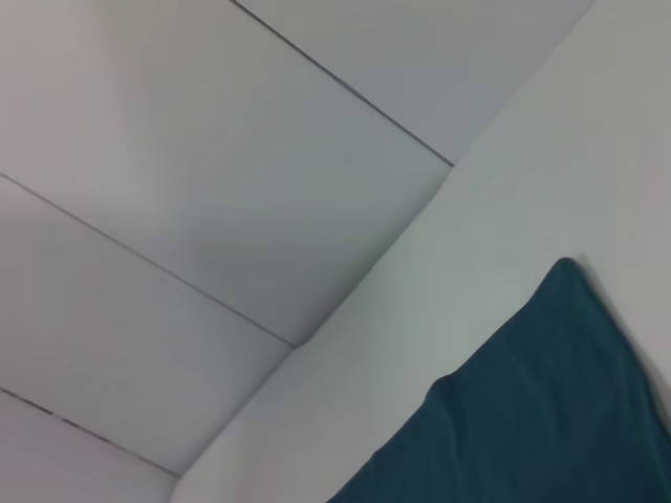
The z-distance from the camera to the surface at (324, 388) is 83.2 cm.
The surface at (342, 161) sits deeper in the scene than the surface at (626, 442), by 47.3 cm.
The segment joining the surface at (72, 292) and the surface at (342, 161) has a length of 46.7 cm.
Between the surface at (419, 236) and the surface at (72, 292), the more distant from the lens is the surface at (72, 292).
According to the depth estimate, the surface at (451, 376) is 58.0 cm from the camera.
